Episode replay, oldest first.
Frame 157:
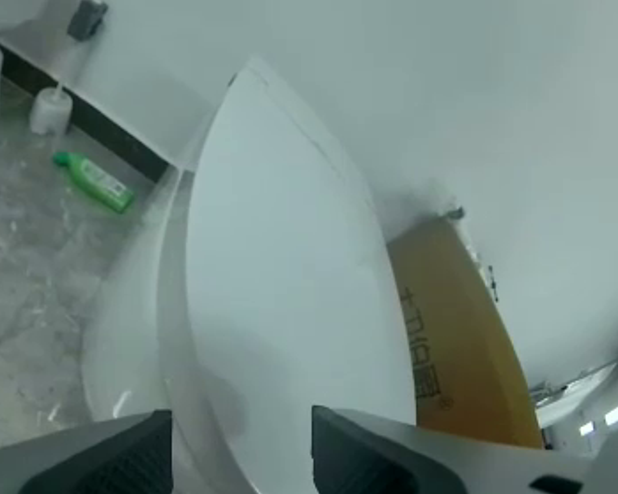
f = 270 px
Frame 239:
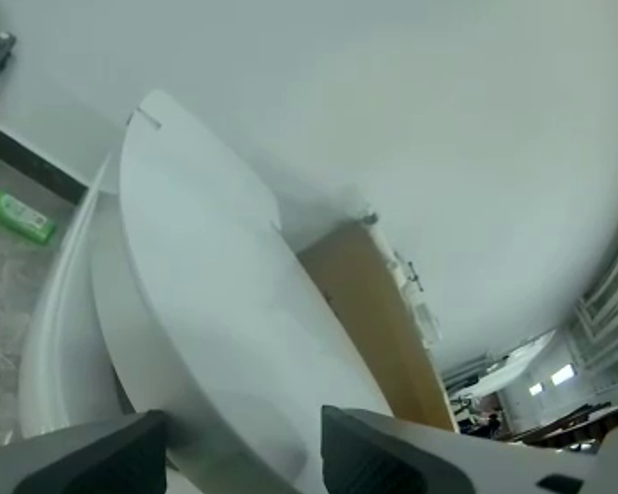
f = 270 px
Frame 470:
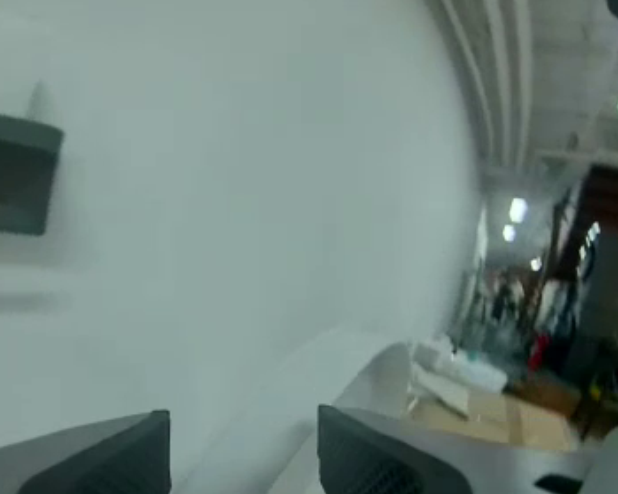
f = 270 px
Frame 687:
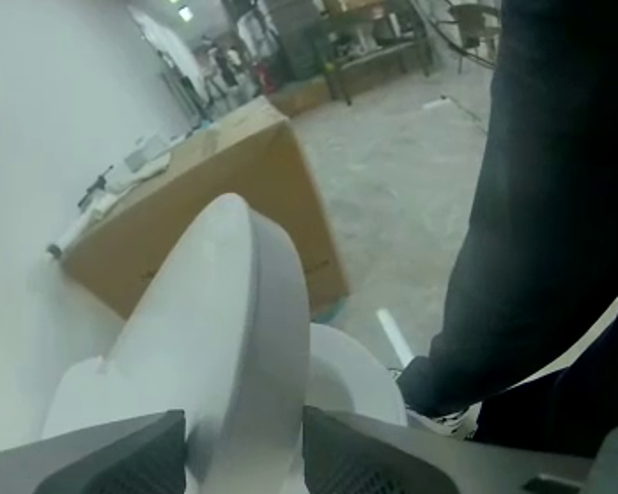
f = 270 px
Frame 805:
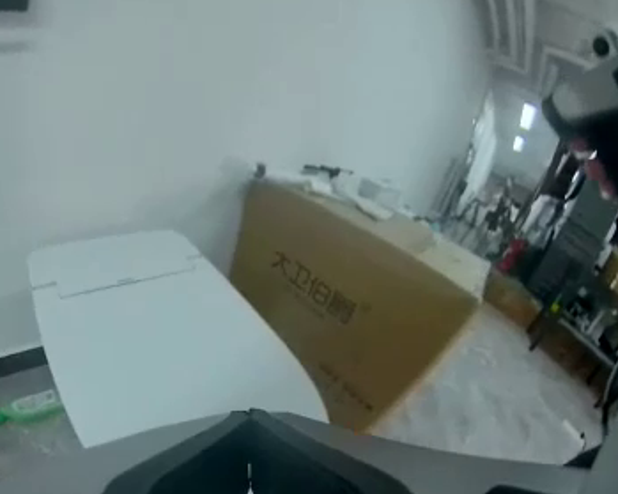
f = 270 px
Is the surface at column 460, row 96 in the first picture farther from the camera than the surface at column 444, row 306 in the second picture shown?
Nope
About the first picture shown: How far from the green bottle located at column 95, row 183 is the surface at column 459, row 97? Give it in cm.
97.2
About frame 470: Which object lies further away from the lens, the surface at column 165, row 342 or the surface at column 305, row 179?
surface at column 305, row 179
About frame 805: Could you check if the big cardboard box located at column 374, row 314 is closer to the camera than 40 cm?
Nope
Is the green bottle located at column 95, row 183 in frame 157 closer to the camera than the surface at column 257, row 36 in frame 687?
Yep
